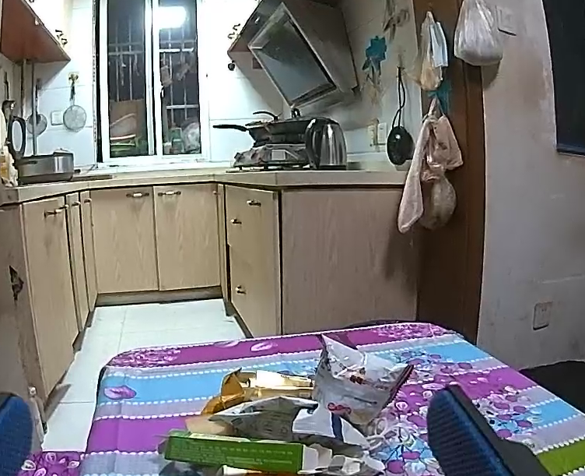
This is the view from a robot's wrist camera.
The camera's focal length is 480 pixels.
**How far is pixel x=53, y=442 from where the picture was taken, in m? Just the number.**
1.262

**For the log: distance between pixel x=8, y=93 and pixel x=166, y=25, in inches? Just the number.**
49.2

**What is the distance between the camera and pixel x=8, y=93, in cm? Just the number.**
251.8

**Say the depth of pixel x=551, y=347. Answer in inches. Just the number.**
61.6

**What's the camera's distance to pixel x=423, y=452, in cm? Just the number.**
45.3

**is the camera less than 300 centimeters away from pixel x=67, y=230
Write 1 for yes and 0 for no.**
1

